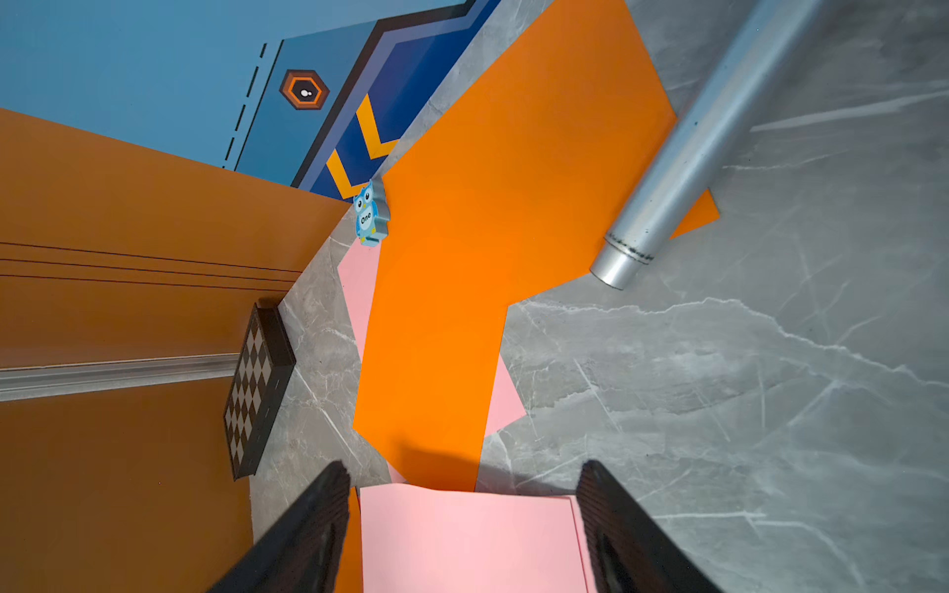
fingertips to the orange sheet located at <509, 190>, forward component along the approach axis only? about 24.0 cm
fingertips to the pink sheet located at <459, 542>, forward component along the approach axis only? about 11.4 cm
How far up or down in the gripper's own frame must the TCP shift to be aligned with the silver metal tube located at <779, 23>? 12.2 cm up
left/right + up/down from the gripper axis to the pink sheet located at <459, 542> 0.6 cm left and 24.2 cm down
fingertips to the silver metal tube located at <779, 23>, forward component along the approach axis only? about 12.9 cm
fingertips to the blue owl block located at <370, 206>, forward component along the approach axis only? about 35.3 cm
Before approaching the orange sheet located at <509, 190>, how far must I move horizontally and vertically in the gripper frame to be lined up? 3.7 cm right and 2.9 cm up
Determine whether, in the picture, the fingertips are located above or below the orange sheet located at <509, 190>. below
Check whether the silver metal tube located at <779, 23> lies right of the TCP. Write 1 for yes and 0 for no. 1
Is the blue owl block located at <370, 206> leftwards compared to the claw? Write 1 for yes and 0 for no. 1
